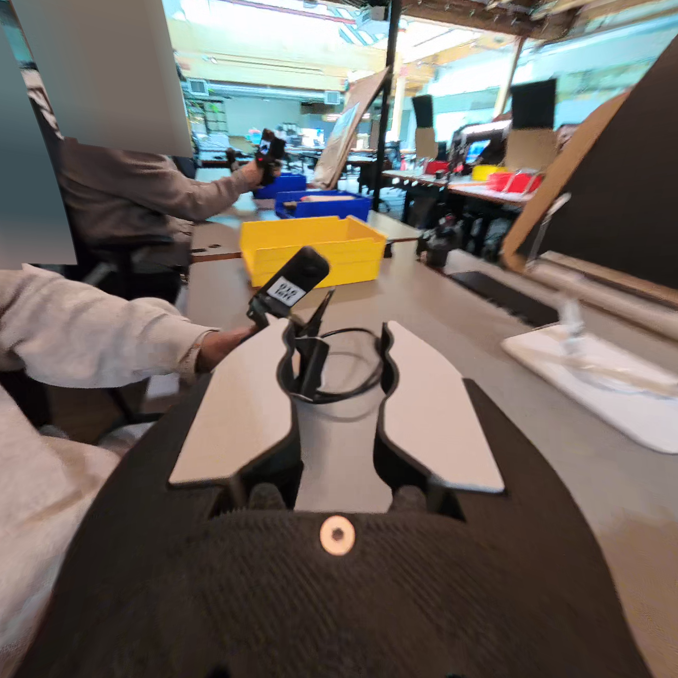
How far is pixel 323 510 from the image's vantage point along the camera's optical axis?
253 millimetres

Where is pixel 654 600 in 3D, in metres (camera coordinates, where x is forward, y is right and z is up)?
(0.206, 0.228, -0.189)

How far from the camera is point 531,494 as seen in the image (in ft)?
0.20

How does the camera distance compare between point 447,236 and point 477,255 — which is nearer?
point 447,236

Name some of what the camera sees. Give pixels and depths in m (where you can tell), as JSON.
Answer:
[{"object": "grey table", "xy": [422, 293], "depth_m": 0.619}, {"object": "white tray", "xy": [587, 396], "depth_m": 0.368}, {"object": "switch", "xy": [311, 363], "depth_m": 0.260}, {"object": "yellow bin", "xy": [313, 241]}]

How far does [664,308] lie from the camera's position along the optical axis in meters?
0.28

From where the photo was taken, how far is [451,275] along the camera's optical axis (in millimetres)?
706

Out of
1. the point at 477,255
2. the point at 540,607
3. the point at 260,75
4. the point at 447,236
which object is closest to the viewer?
the point at 540,607

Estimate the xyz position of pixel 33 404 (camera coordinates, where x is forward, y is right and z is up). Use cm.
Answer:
(37.9, -40.8, -8.7)

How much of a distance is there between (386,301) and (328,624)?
1.847ft

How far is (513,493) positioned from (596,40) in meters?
8.27

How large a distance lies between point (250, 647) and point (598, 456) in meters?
0.40

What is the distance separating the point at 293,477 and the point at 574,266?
1.297 feet

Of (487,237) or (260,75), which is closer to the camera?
(487,237)

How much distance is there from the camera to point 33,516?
20.8cm

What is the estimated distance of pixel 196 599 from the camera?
4.3 cm

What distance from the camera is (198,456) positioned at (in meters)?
0.07

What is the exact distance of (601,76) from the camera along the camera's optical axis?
4.82 metres
